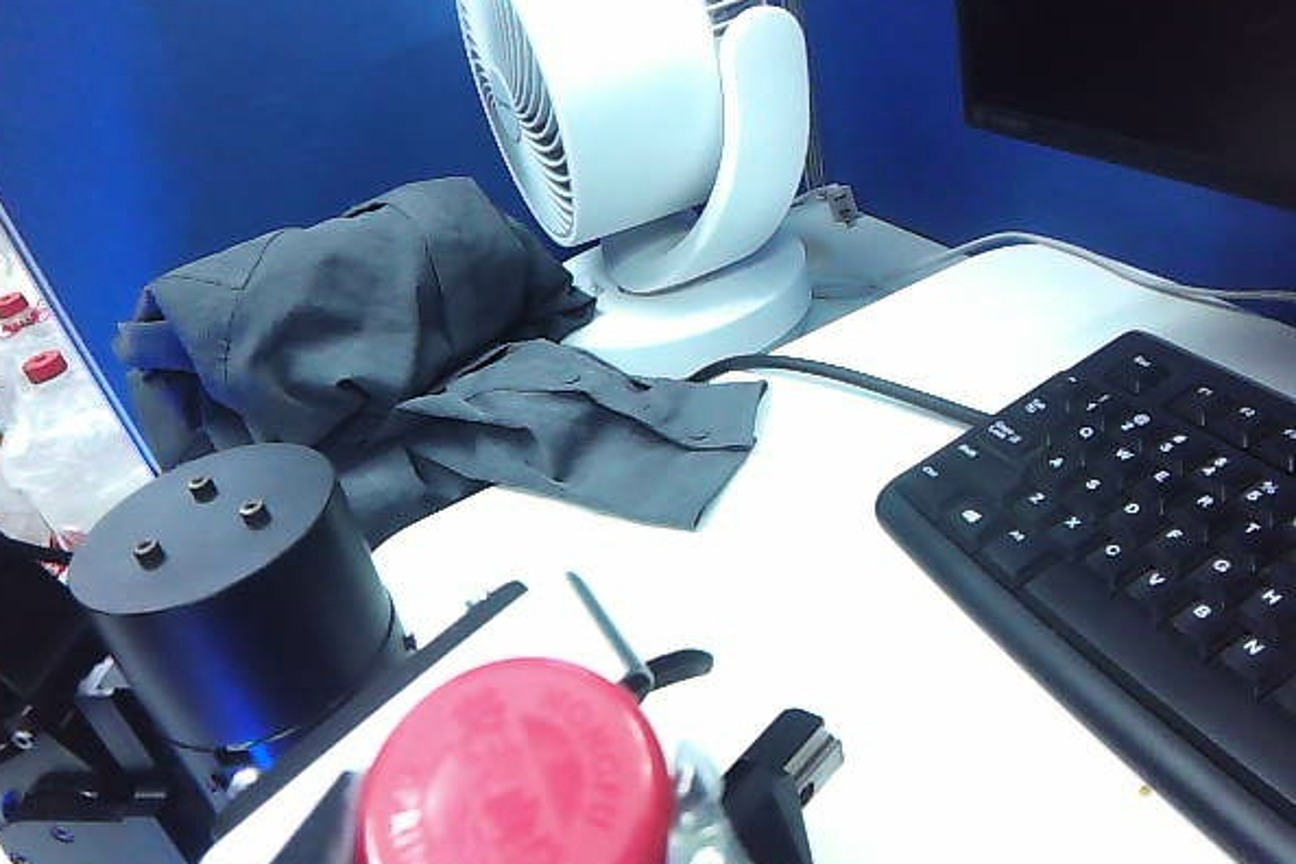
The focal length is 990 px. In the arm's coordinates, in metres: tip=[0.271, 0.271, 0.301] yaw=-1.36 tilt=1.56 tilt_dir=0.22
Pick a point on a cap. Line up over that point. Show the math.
Cap: pixel (516, 788)
Going straight down, the gripper lands at: (517, 790)
Error right in the image ~ 0.001 m
Error up in the image ~ -0.003 m
Image right, in the arm's axes = (cos(yaw), sin(yaw)) = (cos(-1.36), sin(-1.36)) = (0.209, -0.978)
Image up, in the arm's axes = (-sin(yaw), cos(yaw)) = (0.978, 0.209)
Move = error right * image right + error up * image up = 0.001 * (0.209, -0.978) + (-0.003) * (0.978, 0.209) = (-0.003, -0.002) m
New position = tip + move = (0.271, 0.271) + (-0.003, -0.002) = (0.268, 0.269) m
Distance to move = sqrt((-0.003)**2 + (-0.002)**2) = 0.004 m
Already lined up (within 0.02 m)? 0.004 < 0.02, so yes
